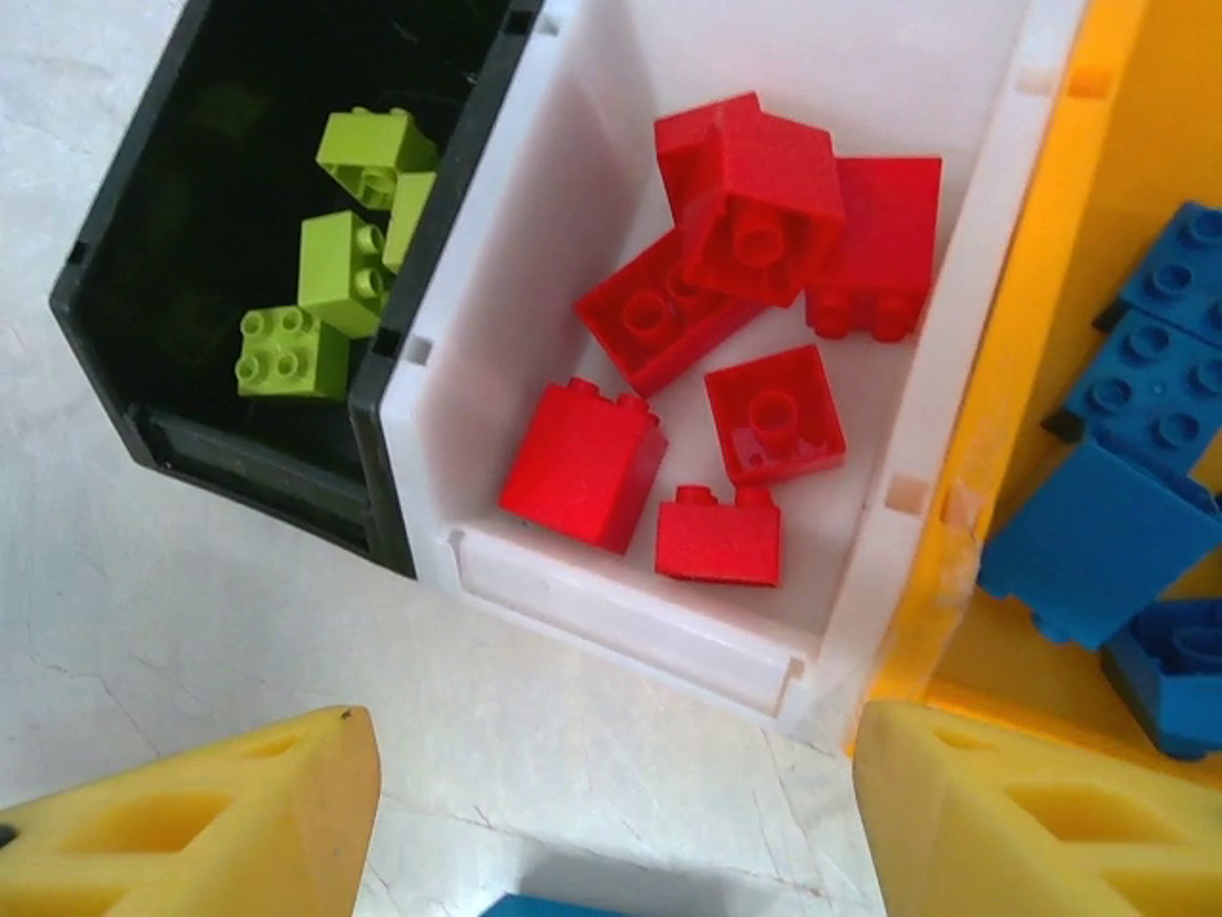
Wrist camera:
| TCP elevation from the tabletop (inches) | 5.2 |
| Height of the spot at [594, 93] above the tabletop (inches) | 2.3 |
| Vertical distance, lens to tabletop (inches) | 8.9 |
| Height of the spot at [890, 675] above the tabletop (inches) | 2.3 |
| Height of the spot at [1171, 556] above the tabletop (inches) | 1.7 |
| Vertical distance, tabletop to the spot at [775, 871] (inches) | 0.0 |
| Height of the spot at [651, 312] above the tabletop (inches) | 0.8 |
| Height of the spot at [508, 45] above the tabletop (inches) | 3.1 |
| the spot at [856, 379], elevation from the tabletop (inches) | 0.0 |
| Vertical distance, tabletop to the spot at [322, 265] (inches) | 1.4 |
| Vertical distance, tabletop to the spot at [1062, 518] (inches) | 1.7 |
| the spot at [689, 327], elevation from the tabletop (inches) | 0.8 |
